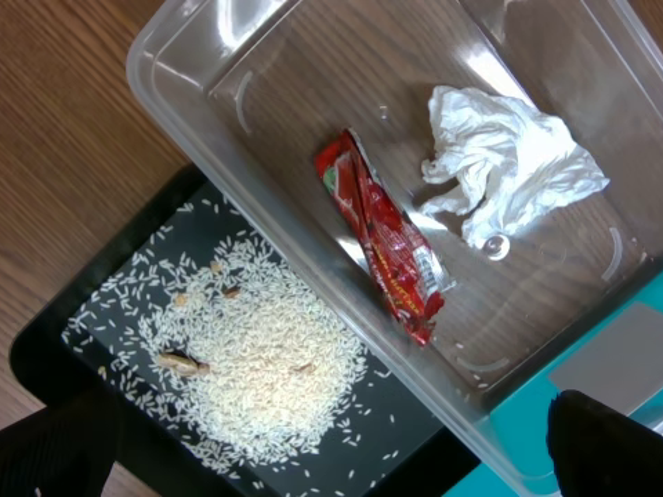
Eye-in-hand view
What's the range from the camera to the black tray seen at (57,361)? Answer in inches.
11.9 inches
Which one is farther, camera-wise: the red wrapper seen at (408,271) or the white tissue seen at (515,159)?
the red wrapper
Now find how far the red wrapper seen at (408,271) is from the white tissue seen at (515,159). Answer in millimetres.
94 millimetres
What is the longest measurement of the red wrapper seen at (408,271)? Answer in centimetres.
13.2 centimetres
